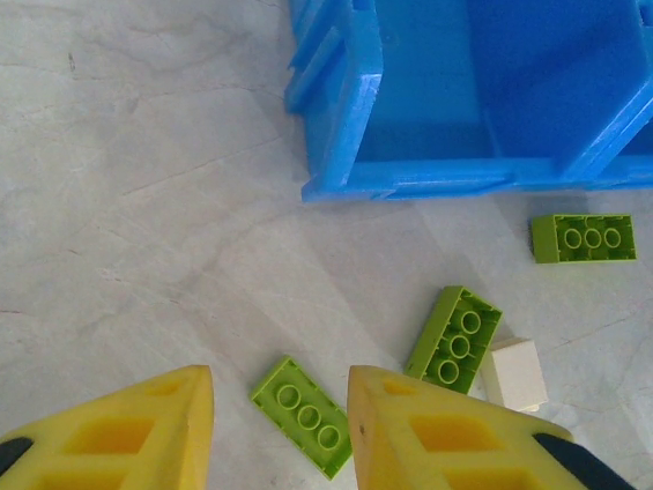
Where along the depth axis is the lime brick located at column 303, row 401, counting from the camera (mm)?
~248 millimeters.

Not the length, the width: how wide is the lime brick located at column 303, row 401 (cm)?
~3.0 centimeters.

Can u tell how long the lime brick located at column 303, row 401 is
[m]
~0.064 meters.

